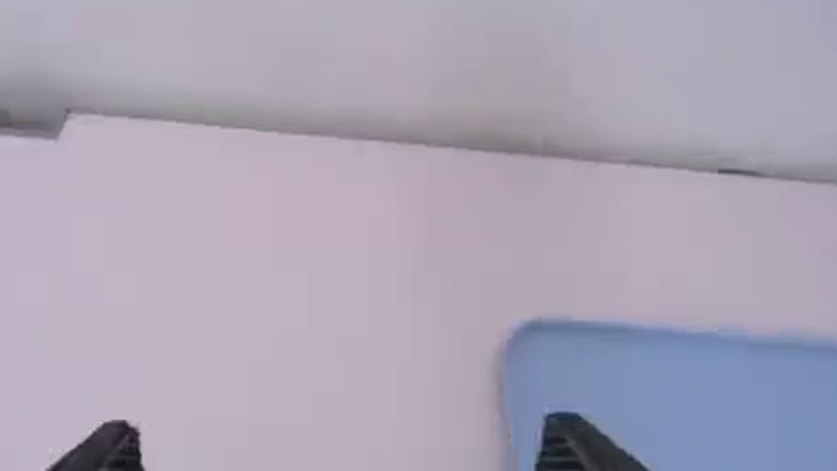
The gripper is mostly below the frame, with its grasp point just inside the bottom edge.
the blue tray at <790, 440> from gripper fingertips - 430 mm
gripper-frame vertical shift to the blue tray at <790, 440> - 239 mm down
